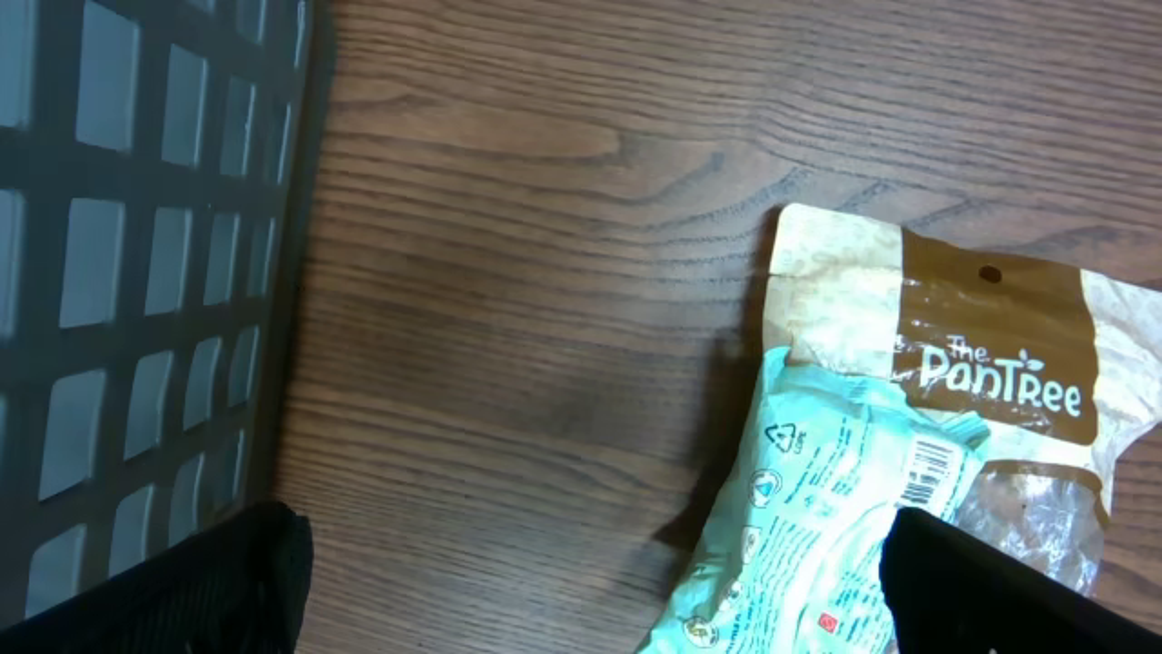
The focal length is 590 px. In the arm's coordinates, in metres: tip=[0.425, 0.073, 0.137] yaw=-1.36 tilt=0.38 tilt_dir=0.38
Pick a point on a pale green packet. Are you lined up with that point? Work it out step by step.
Pale green packet: at (845, 460)
Where the gripper would land: (604, 382)
Error right in the picture ≈ 0.076 m
Error up in the picture ≈ -0.013 m
Picture right, in the arm's axes = (cos(yaw), sin(yaw)) = (cos(-1.36), sin(-1.36)) = (0.209, -0.978)
Picture up, in the arm's axes = (-sin(yaw), cos(yaw)) = (0.978, 0.209)
Move = error right × picture right + error up × picture up = 0.076 × (0.209, -0.978) + (-0.013) × (0.978, 0.209) = (0.003, -0.077) m
Goal = tip + move = (0.425, 0.073) + (0.003, -0.077) = (0.428, -0.004) m
Distance to move = √(0.003² + (-0.077)²) = 0.077 m
Lined up (within 0.02 m)? 0.077 ≥ 0.02, so no
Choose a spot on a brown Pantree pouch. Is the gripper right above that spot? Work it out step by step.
Brown Pantree pouch: at (1010, 336)
Where the gripper would land: (604, 382)
Error right in the picture ≈ 0.136 m
Error up in the picture ≈ 0.023 m
Picture right, in the arm's axes = (cos(yaw), sin(yaw)) = (cos(-1.36), sin(-1.36)) = (0.209, -0.978)
Picture up, in the arm's axes = (-sin(yaw), cos(yaw)) = (0.978, 0.209)
Move = error right × picture right + error up × picture up = 0.136 × (0.209, -0.978) + 0.023 × (0.978, 0.209) = (0.051, -0.128) m
Goal = tip + move = (0.425, 0.073) + (0.051, -0.128) = (0.476, -0.055) m
Distance to move = √(0.051² + (-0.128)²) = 0.138 m
Lined up (within 0.02 m)? 0.138 ≥ 0.02, so no
